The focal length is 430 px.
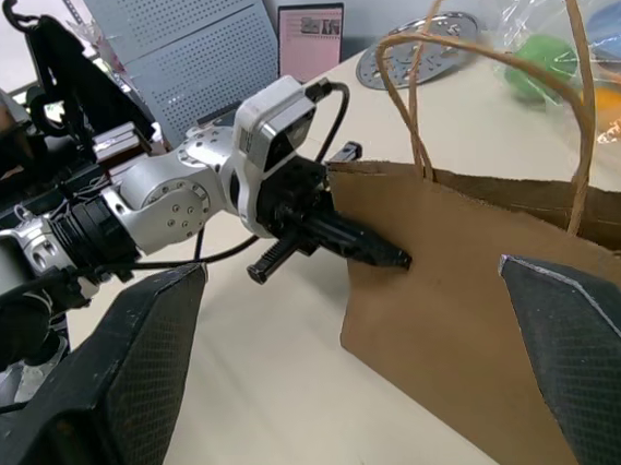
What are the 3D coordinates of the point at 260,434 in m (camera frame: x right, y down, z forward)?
(-0.037, 0.151, 0.322)

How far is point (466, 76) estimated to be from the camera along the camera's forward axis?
1.950 feet

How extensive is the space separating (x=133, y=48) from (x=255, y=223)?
3.513 ft

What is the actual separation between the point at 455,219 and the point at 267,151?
108 mm

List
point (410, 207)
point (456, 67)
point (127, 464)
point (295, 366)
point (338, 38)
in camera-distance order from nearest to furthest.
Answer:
1. point (127, 464)
2. point (410, 207)
3. point (295, 366)
4. point (456, 67)
5. point (338, 38)

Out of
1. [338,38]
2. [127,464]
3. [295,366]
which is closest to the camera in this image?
[127,464]

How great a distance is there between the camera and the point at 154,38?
1.145 meters

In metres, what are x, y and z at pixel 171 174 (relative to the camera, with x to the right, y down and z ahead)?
(-0.093, -0.039, 0.289)

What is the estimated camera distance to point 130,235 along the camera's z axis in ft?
0.951

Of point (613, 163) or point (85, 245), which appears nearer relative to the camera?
point (85, 245)

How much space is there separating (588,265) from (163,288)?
0.493 feet

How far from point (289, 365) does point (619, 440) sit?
308mm

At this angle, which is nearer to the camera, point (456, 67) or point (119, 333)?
point (119, 333)

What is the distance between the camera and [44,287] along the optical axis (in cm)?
27.2

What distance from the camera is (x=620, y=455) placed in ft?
0.213

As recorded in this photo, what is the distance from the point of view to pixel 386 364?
0.304 metres

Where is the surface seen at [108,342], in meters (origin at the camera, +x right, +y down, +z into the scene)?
(-0.031, 0.017, 0.066)

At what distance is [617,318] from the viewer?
6.6cm

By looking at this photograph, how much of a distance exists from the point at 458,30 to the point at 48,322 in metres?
0.688

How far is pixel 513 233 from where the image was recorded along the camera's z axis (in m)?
0.184

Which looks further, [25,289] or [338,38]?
[338,38]

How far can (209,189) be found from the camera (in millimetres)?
306

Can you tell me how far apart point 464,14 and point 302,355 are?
620 mm
